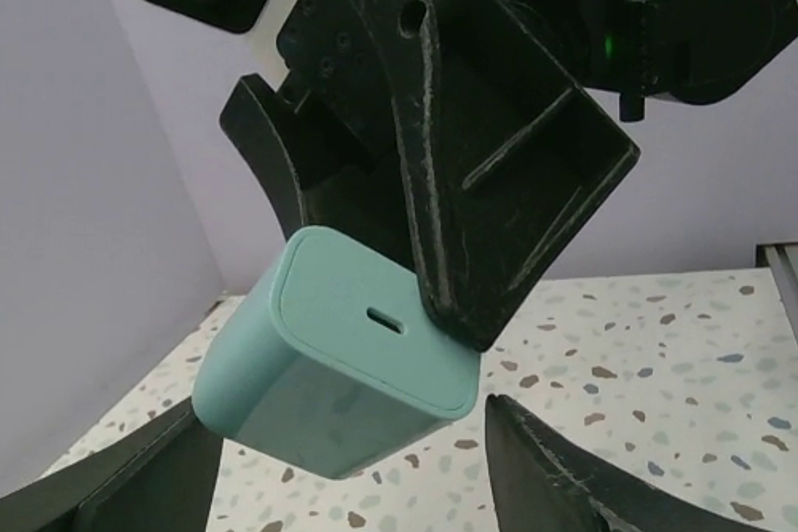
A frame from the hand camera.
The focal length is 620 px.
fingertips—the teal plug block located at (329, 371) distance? 1.9 in from the fingertips.
